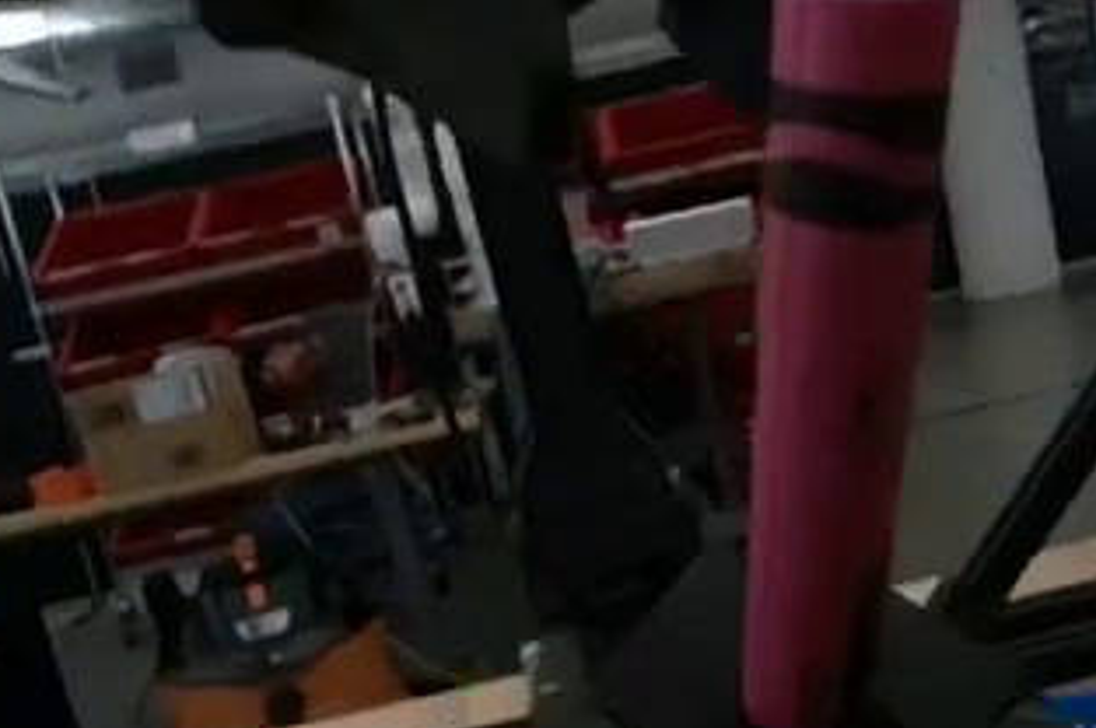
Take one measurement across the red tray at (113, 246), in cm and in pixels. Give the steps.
Actual size ≈ 47.5 cm
Opposite edges: (38, 263), (191, 228)
Size in the image = √((191 - 38)² + (263 - 228)²) = 157 px
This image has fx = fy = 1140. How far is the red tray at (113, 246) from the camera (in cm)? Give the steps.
Distance = focal length × actual size / size in the image = 1140 × 47.5 / 157 = 344.9 cm
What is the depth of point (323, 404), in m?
2.87
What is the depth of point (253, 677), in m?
2.19
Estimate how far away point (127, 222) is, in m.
3.50
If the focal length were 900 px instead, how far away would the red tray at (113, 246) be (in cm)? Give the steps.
Distance = focal length × actual size / size in the image = 900 × 47.5 / 157 = 272.3 cm
